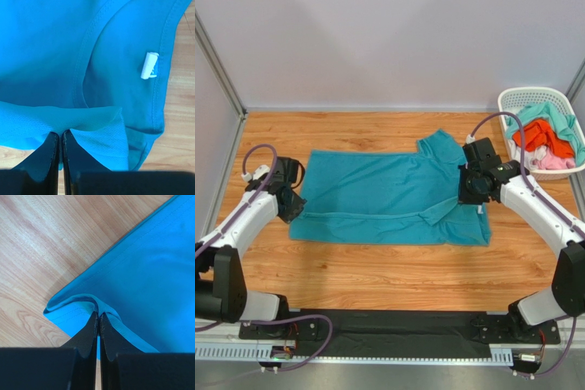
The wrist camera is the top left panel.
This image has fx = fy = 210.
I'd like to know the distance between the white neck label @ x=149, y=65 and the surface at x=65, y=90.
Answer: 3.7 inches
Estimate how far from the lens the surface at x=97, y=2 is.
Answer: 8.6 inches
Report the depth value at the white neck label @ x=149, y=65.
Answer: 9.0 inches
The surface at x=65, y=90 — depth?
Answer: 9.7 inches
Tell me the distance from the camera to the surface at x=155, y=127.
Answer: 10.2 inches
